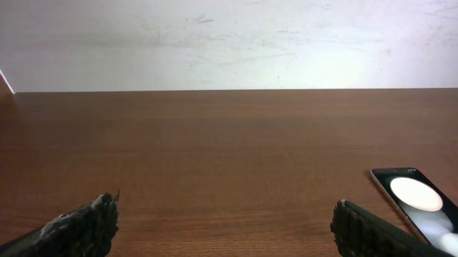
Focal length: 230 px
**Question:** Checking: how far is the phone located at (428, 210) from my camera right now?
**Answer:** about 285mm

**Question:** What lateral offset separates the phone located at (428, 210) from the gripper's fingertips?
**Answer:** 247mm to the right

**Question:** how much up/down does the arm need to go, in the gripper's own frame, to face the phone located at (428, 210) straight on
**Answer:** 144mm down

